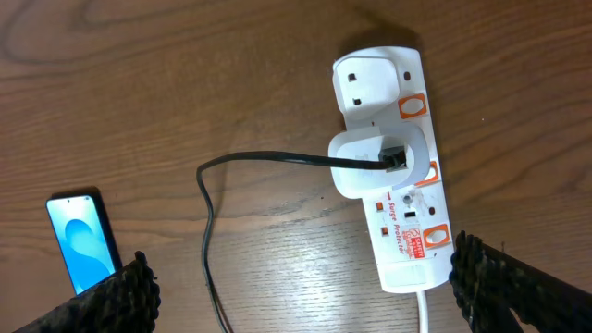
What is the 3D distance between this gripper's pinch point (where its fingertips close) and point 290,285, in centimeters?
23.6

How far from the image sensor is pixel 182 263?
33.6 cm

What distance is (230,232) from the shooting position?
0.314 metres

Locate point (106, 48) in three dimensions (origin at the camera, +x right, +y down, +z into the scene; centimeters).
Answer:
(-18.9, -11.8, 30.1)

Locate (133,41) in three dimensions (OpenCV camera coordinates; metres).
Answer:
(-0.157, -0.122, 0.293)

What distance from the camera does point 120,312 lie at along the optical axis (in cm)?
7.8

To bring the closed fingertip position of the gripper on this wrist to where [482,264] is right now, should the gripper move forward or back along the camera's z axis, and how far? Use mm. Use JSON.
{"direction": "back", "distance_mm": 18}

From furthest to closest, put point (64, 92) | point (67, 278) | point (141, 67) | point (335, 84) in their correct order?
point (67, 278)
point (64, 92)
point (141, 67)
point (335, 84)

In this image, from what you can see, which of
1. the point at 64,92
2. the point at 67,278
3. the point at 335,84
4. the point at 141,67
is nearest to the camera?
the point at 335,84

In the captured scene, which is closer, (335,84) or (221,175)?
(335,84)

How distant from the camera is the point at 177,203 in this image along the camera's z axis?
32.1 cm

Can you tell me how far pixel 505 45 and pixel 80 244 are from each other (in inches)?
18.62

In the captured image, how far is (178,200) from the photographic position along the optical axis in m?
0.320

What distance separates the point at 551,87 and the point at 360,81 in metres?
0.147

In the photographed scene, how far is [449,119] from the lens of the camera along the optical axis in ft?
0.813

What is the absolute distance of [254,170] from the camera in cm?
29.4

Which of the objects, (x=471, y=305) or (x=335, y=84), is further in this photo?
(x=335, y=84)

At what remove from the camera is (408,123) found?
0.209 m

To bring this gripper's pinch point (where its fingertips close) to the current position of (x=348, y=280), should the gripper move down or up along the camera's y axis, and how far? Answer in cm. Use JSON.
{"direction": "down", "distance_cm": 8.0}

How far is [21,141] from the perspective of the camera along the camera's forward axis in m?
0.350

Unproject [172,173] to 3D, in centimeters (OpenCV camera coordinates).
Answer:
(-12.7, 0.9, 31.5)

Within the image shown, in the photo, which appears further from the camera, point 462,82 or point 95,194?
point 95,194

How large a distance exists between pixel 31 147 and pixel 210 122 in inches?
9.17

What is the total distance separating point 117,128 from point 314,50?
223 mm

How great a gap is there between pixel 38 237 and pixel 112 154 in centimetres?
16.9

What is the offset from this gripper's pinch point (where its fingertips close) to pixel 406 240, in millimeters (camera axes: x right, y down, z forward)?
(94, 27, 154)

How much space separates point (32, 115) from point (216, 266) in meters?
0.272
